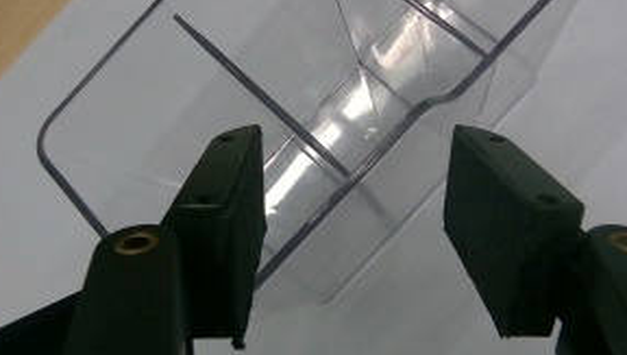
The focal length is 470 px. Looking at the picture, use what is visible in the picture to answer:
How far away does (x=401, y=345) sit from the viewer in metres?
0.175

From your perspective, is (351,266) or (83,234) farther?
(83,234)

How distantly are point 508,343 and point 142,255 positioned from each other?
0.466 ft

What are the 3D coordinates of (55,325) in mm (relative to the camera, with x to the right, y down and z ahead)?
(-38, 22, 69)

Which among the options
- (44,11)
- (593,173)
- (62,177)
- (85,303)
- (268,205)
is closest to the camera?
(85,303)

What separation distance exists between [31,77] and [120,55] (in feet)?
0.564

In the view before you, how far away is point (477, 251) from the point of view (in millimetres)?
92

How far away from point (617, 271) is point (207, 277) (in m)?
0.062

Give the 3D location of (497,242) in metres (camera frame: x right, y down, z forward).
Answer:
(0.033, 0.012, 0.083)

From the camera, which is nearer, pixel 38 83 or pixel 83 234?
pixel 83 234

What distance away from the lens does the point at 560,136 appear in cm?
17.6

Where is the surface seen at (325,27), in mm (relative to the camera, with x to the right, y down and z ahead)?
(5, -66, 210)

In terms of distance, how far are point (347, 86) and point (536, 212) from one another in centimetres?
13.9

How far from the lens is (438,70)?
0.193 metres

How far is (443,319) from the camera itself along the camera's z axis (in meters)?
0.173

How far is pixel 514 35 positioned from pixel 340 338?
12.7 centimetres

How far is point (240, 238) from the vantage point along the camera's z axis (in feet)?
0.271

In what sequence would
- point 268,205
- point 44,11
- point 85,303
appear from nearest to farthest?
1. point 85,303
2. point 268,205
3. point 44,11

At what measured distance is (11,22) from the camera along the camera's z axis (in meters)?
0.281

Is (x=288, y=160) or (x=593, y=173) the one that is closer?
(x=593, y=173)

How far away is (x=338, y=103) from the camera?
7.91 inches

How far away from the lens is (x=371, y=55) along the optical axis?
202 mm
